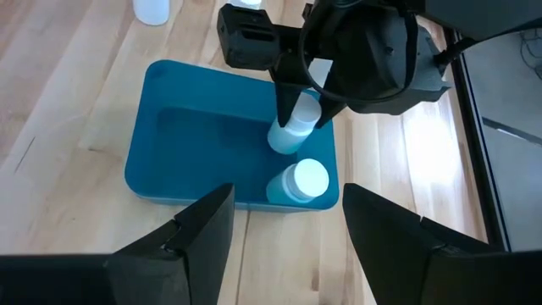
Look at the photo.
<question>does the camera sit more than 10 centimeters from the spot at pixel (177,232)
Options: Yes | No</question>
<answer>No</answer>
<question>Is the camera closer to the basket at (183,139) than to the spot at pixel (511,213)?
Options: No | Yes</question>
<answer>Yes</answer>
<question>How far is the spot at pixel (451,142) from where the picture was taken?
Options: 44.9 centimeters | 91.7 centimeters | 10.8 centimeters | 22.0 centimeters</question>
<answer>44.9 centimeters</answer>
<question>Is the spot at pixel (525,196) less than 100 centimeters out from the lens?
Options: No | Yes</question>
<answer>No</answer>
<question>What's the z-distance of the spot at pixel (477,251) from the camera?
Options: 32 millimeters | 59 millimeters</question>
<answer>59 millimeters</answer>
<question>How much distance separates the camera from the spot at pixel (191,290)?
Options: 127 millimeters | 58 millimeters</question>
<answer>58 millimeters</answer>
